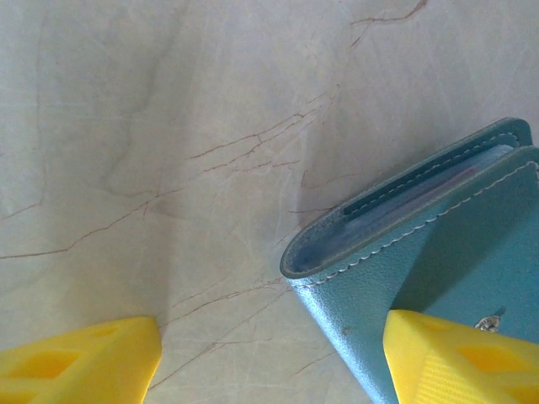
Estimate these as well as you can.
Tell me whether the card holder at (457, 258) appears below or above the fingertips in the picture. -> above
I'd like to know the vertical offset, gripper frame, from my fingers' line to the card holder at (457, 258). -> 0.020 meters up
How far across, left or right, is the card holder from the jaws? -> 0.051 meters to the right
